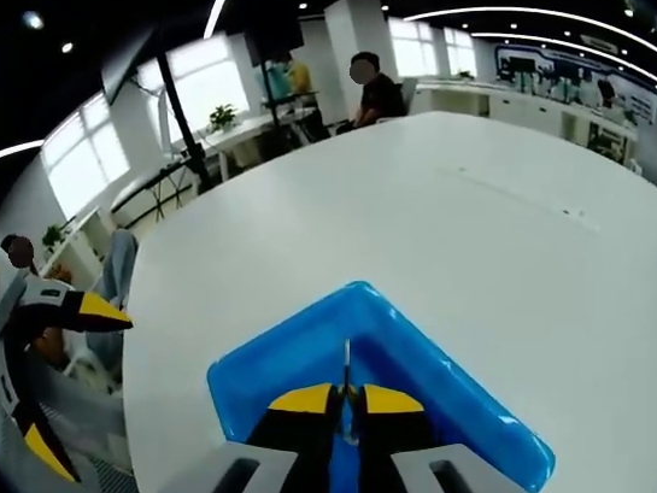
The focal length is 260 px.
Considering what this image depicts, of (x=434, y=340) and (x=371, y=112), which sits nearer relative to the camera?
(x=434, y=340)

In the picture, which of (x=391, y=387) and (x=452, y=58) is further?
(x=452, y=58)

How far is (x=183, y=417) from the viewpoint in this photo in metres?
0.158

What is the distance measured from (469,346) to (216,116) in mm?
3192

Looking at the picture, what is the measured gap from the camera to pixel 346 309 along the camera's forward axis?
0.171 m

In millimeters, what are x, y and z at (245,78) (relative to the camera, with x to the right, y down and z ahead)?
(-1351, -2665, 3261)

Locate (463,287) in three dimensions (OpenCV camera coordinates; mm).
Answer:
(122, 36, 207)

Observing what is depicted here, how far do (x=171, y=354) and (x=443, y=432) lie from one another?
260 millimetres

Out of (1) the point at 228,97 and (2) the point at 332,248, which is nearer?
(2) the point at 332,248

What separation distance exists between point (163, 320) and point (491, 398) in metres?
0.338

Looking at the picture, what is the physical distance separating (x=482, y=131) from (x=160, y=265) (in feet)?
2.808

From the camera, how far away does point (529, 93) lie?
284.3 cm

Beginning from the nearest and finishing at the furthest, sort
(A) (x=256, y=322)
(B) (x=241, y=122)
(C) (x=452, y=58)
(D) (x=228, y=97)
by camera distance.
(A) (x=256, y=322)
(B) (x=241, y=122)
(D) (x=228, y=97)
(C) (x=452, y=58)

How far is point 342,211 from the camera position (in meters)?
0.361

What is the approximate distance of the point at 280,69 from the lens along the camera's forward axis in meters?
1.431

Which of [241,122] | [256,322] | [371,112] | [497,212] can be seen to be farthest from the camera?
[241,122]

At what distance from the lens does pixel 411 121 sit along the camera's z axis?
788 mm

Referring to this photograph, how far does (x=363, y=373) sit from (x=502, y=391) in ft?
0.339

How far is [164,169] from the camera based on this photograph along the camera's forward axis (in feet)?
1.965

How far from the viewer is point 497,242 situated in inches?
9.42

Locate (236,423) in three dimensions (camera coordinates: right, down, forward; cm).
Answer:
(-5.4, 9.8, 11.1)

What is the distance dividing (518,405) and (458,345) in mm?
70

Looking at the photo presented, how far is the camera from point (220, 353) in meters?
0.209
